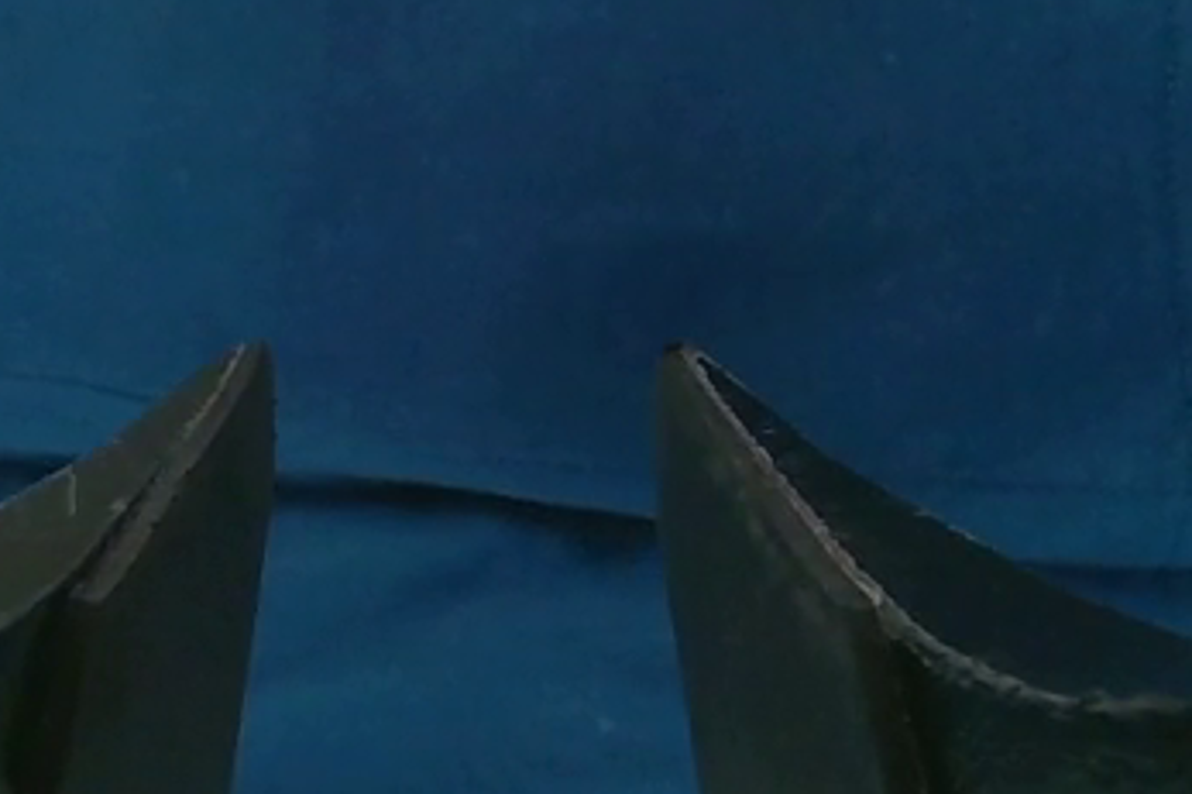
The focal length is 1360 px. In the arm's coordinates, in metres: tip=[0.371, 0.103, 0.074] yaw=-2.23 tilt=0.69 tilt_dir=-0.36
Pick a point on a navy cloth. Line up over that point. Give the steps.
Navy cloth: at (960, 97)
Where the gripper would land: (552, 258)
Error right in the picture ≈ 0.057 m
Error up in the picture ≈ 0.026 m
Picture right, in the arm's axes = (cos(yaw), sin(yaw)) = (cos(-2.23), sin(-2.23)) = (-0.612, -0.790)
Picture up, in the arm's axes = (-sin(yaw), cos(yaw)) = (0.790, -0.612)
Move = error right × picture right + error up × picture up = 0.057 × (-0.612, -0.790) + 0.026 × (0.790, -0.612) = (-0.014, -0.061) m
New position = tip + move = (0.371, 0.103) + (-0.014, -0.061) = (0.357, 0.042) m
Length of the move = √((-0.014)² + (-0.061)²) = 0.063 m
Lined up already (within 0.02 m)? 0.063 ≥ 0.02, so no
